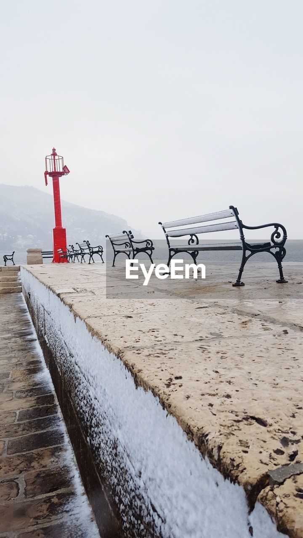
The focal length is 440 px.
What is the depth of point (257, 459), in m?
1.869
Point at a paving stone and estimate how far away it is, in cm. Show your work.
Pixel: (35, 441)
Endpoints: (7, 447), (63, 435)
Apparent size = √((63 - 7)² + (447 - 435)²) = 57 px
True size ≈ 44.7 cm
Distance from the camera = focal length × true size / apparent size = 440 × 44.7 / 57 = 345.1 cm
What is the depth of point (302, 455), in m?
1.883
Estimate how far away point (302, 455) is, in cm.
188.1
